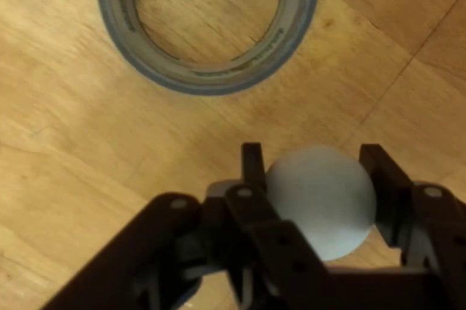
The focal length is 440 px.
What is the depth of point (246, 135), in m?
0.246
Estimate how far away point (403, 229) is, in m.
0.134
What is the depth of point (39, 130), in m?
0.238
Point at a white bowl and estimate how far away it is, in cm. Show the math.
Position in the image: (321, 204)
Edge pixels: (284, 153), (365, 237)
Size in the image = sqrt((365 - 284)^2 + (237 - 153)^2) = 117 px
Physical size: about 3.9 cm
Distance = focal length * physical size / size in the image = 440 * 3.9 / 117 = 14.7 cm
